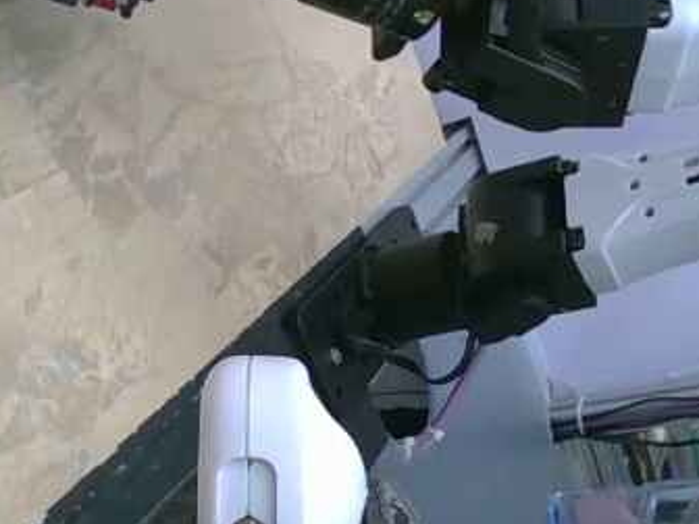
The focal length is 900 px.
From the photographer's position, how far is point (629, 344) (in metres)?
0.842

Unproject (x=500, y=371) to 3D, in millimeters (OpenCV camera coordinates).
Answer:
(131, 96, 775)

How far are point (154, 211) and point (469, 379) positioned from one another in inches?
13.73

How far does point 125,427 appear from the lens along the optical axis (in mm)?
369

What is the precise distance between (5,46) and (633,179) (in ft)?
1.020

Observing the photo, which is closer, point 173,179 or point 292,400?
point 292,400

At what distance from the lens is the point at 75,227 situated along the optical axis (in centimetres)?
36.9

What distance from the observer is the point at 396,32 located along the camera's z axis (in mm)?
354

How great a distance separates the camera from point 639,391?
2.738ft

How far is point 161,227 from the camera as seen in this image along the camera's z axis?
1.374ft

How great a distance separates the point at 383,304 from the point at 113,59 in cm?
22.3

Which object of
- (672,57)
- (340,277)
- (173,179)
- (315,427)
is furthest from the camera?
(340,277)

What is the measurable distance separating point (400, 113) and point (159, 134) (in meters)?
0.306

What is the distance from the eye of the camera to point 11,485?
311mm

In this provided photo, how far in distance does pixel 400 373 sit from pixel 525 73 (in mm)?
284

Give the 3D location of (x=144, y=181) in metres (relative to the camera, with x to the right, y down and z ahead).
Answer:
(-0.095, -0.036, 0.416)

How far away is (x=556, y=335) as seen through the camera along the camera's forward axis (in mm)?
868

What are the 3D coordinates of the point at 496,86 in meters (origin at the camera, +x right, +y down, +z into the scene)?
(0.057, -0.067, 0.353)

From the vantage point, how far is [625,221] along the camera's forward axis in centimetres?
46.8

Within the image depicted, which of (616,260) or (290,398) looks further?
(616,260)

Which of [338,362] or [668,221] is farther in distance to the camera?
[338,362]

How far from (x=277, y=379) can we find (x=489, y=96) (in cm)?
26.1

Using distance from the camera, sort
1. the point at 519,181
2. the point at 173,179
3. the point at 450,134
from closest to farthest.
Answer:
the point at 173,179
the point at 519,181
the point at 450,134
